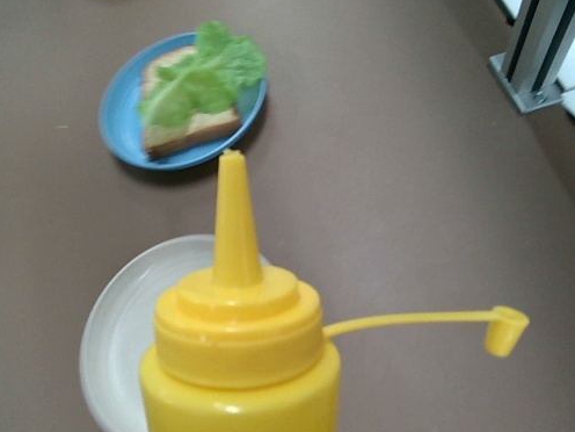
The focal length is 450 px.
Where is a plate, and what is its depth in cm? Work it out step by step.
Pixel: (118, 330)
Edges: (103, 429), (167, 240)
Span in pixels = sqrt((167 - 103)^2 + (429 - 240)^2) = 200 px
Physical span ≈ 18.2 cm
Depth = focal length * physical span / span in pixels = 450 * 18.2 / 200 = 41.0 cm
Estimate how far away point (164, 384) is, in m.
0.098
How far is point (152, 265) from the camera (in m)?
0.449
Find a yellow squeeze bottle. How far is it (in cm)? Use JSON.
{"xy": [240, 368], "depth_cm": 9.2}
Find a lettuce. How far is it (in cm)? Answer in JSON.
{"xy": [206, 80], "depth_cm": 49.6}
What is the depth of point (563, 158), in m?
0.417
